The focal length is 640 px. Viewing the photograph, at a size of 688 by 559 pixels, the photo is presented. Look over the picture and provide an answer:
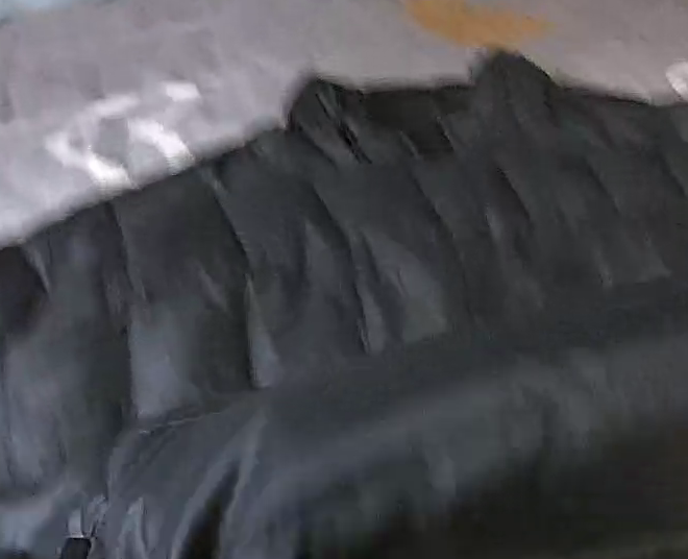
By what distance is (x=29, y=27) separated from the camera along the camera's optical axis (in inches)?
22.30

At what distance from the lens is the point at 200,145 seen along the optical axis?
0.401m

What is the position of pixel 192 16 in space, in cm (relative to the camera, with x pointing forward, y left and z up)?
(55.6, 12.7, 25.1)

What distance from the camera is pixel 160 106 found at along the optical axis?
0.442 metres

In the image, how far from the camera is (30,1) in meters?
0.573

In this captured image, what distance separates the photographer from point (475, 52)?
488 millimetres

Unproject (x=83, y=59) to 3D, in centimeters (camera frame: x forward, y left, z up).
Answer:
(50.9, 21.5, 20.2)

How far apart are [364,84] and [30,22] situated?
379 millimetres

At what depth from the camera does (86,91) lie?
469 mm

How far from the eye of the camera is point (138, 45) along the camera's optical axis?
520 millimetres

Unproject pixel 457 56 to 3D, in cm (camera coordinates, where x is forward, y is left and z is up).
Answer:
(48.2, -9.6, 17.5)

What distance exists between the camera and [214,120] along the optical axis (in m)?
0.423

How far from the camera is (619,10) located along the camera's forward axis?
0.576 m
